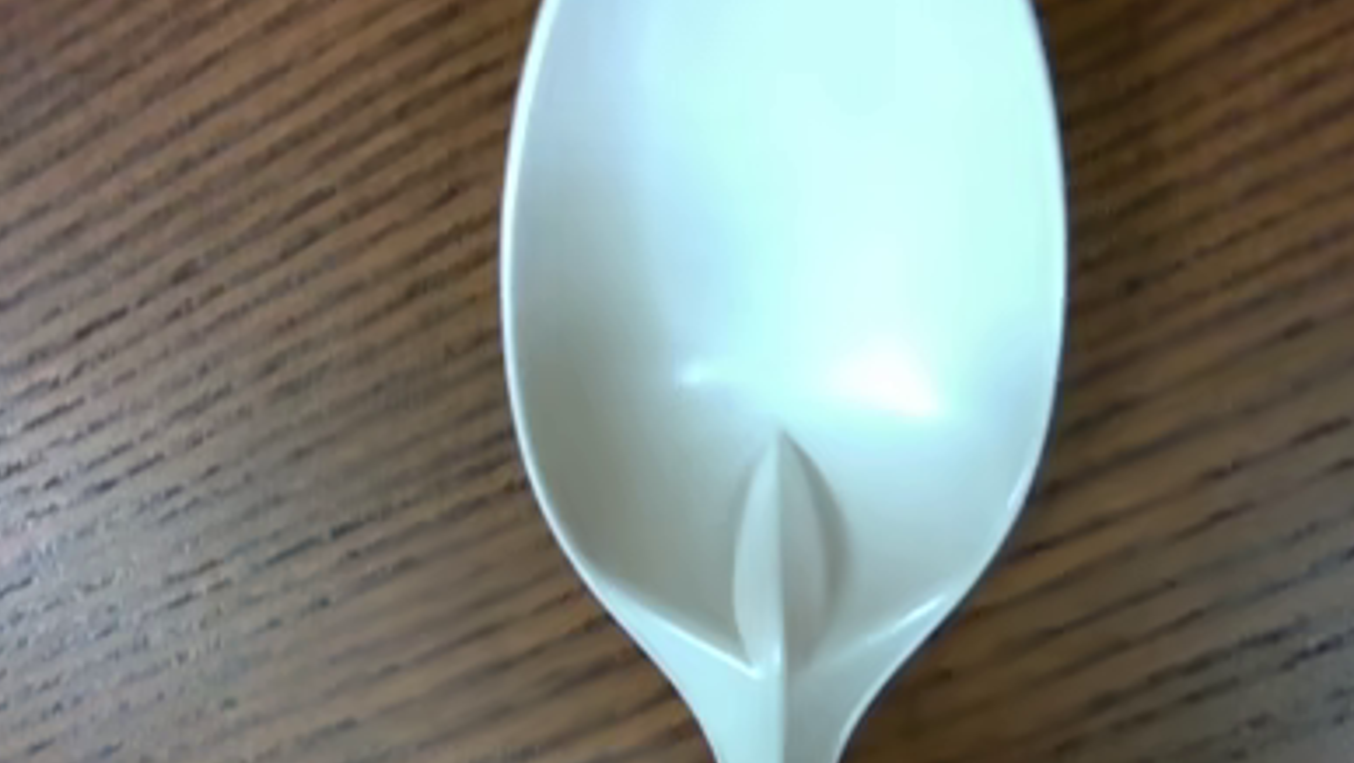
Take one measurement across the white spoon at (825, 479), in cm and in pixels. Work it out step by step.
Real size ~ 3.8 cm
Edges: (533, 479), (1030, 479)
Size in the image = 1030 - 533 = 497 px
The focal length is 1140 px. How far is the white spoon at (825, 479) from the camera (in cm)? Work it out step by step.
Distance from the camera = focal length * real size / size in the image = 1140 * 3.8 / 497 = 8.7 cm
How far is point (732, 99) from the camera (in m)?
0.081
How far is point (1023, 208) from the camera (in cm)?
8.2
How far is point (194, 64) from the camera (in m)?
0.084
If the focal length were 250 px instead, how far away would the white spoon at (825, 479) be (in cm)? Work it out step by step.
Distance from the camera = focal length * real size / size in the image = 250 * 3.8 / 497 = 1.9 cm
